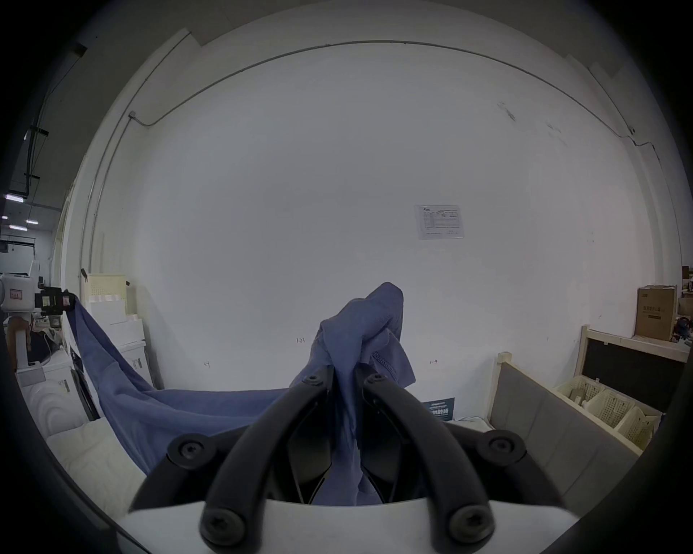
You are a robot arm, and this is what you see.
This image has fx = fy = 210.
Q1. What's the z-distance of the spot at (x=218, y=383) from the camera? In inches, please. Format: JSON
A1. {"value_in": 38.1}

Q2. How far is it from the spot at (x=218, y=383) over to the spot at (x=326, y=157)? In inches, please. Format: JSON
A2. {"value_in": 55.3}

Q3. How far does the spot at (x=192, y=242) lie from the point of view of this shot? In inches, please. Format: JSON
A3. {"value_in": 39.4}

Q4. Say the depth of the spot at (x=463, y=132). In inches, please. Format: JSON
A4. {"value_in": 32.7}

